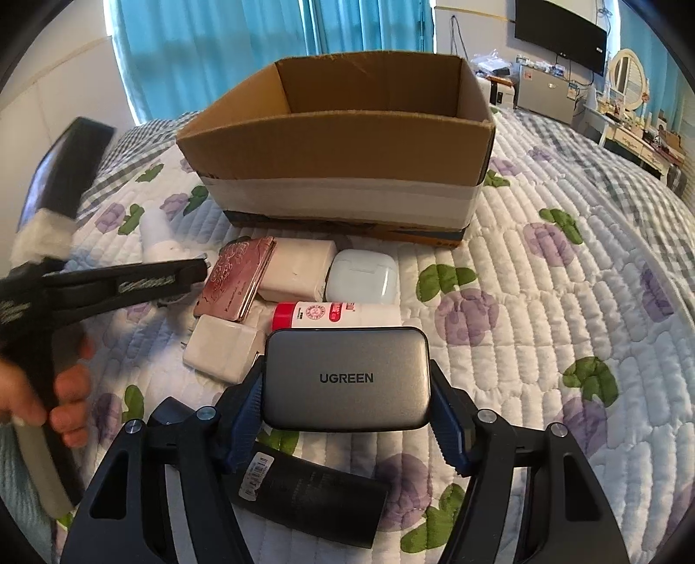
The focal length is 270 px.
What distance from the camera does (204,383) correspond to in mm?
158

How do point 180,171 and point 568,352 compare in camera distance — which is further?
point 180,171

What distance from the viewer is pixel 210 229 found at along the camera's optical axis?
0.785 feet

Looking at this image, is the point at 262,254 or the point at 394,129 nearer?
the point at 394,129

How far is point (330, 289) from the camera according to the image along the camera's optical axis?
182 mm

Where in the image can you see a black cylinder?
(313, 495)

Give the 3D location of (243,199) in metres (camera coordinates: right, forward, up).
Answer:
(-0.082, 0.193, 0.073)

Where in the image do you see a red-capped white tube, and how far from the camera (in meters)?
(337, 315), 0.153 meters

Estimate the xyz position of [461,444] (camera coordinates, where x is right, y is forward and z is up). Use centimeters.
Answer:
(3.4, 6.5, -4.6)

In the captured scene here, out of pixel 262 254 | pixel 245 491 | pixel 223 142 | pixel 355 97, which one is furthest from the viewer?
pixel 355 97

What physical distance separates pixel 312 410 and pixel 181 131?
8.35 inches

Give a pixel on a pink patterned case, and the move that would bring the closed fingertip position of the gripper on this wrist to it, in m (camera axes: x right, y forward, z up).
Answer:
(237,278), offset (-0.082, 0.056, 0.046)

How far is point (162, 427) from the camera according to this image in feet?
0.21

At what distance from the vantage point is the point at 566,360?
12.2 centimetres

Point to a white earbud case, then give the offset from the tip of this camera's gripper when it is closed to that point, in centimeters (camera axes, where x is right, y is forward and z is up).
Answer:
(361,278), offset (0.8, 5.3, 4.5)

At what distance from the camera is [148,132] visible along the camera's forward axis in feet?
1.74

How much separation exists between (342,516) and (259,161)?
210 mm

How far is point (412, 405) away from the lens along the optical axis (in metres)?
0.09

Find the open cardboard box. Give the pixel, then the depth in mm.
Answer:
(343, 148), 137 mm

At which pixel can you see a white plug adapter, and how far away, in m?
[224,347], 0.155 m

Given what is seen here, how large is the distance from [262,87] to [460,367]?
0.32 meters

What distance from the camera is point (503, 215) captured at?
194 mm

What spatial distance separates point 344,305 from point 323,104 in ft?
0.87
